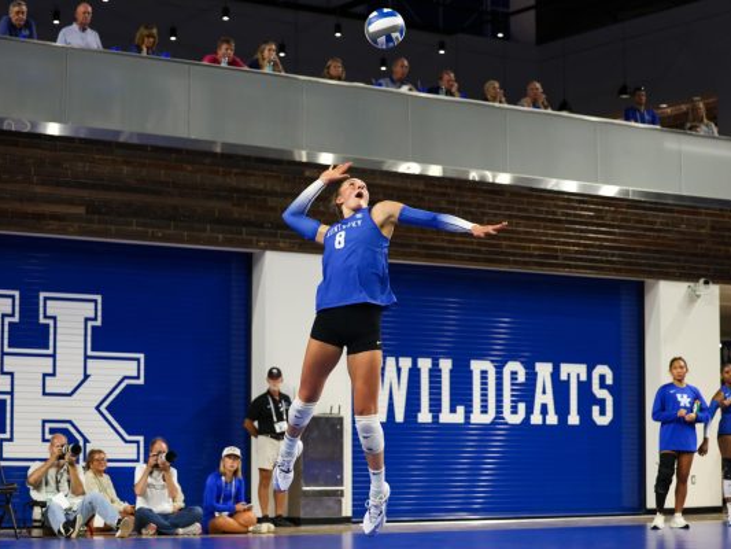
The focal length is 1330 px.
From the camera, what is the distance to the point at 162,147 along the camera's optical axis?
17852 mm

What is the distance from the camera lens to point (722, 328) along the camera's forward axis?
29.1 meters

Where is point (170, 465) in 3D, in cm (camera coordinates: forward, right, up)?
(1743, -255, -251)

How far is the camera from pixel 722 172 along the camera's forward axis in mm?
22496

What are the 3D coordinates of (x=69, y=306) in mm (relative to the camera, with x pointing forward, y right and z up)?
(17572, -3908, -425)

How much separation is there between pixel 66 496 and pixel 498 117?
8.76 meters

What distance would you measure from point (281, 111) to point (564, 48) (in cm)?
1653

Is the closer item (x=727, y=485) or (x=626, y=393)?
(x=727, y=485)

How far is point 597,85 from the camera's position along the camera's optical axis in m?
32.3

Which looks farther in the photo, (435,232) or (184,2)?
(184,2)

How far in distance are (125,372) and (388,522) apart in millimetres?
4503

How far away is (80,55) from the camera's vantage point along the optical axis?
17241mm

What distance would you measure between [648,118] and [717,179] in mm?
1611

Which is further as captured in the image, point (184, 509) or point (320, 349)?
point (184, 509)

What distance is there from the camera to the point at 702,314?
22.4m

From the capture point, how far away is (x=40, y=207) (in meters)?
17.0

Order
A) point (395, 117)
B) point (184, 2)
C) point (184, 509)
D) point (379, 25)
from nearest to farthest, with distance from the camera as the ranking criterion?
point (379, 25) → point (184, 509) → point (395, 117) → point (184, 2)

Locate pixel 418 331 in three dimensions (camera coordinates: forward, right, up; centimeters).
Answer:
(2016, 81, -86)

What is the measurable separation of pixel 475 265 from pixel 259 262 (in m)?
3.56

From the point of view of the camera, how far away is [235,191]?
18418 millimetres

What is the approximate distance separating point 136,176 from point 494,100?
6334mm

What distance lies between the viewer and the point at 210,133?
59.4ft

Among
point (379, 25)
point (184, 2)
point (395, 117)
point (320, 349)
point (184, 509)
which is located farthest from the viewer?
point (184, 2)
